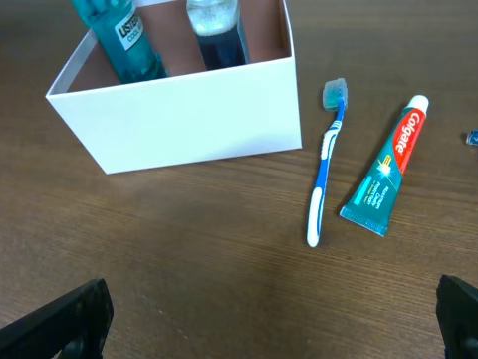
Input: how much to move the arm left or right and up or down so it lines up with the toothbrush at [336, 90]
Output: Go 6.9 cm to the right and 1.7 cm up.
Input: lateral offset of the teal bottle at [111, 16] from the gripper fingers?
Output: Maybe 14.3 cm to the left.
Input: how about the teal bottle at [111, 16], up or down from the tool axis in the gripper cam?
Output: I'd say up.
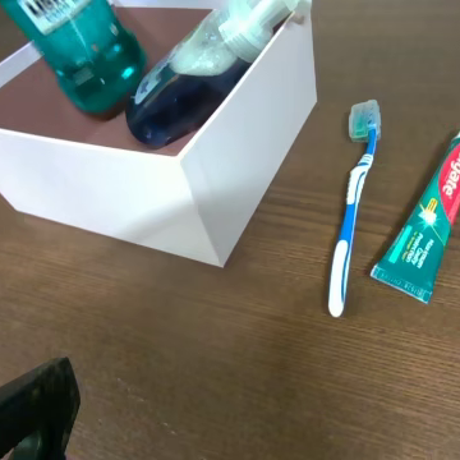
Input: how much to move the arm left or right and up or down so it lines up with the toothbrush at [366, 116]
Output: Go 6.9 cm to the right and 1.6 cm up.
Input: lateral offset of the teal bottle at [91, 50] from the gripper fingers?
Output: Maybe 14.6 cm to the left.
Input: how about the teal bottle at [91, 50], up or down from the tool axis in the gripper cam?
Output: I'd say up.
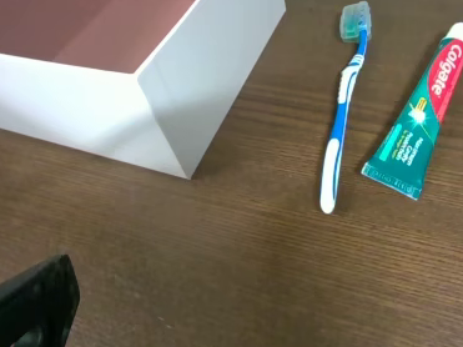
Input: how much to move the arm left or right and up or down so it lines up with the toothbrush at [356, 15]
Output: Go 6.7 cm to the right and 1.8 cm up.
